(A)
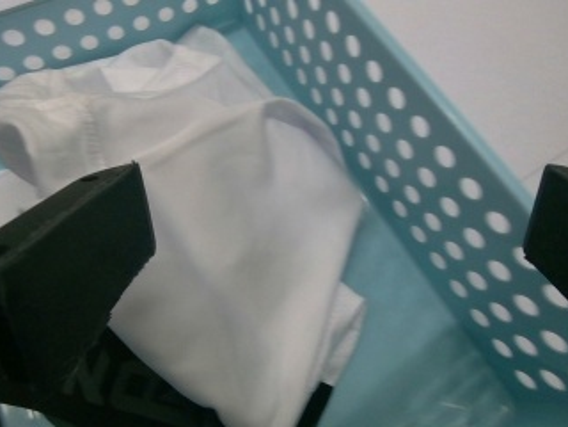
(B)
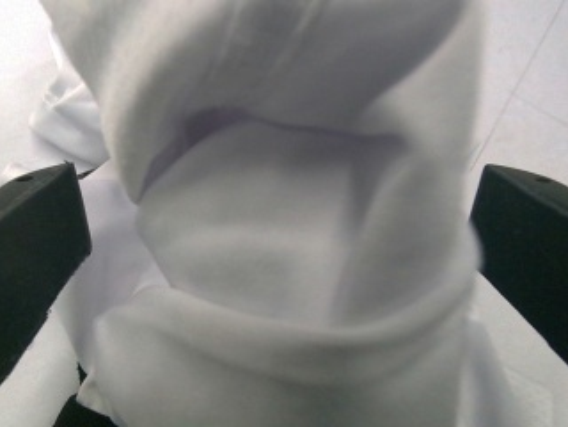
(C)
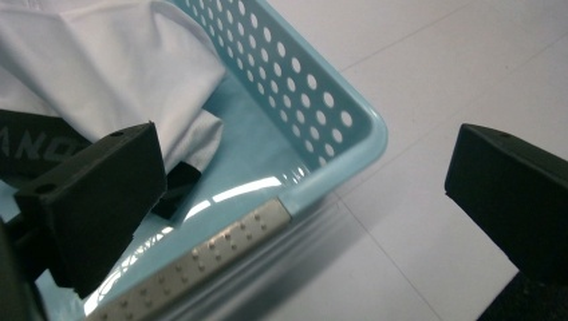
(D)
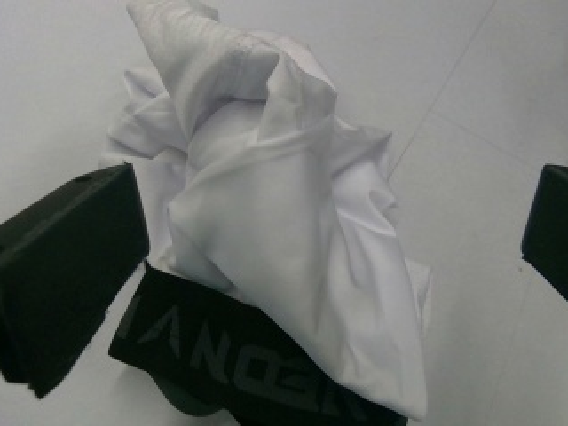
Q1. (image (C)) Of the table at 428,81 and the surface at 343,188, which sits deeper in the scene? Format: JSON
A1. {"estimate": "table at 428,81"}

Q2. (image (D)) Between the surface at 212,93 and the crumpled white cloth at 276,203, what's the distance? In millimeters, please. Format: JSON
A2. {"estimate_mm": 40}

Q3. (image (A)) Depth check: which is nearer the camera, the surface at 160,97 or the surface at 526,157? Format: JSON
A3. {"estimate": "surface at 160,97"}

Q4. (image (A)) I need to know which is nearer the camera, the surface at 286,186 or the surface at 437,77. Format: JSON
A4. {"estimate": "surface at 286,186"}

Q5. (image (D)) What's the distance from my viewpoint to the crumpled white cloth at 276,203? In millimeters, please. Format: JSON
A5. {"estimate_mm": 105}

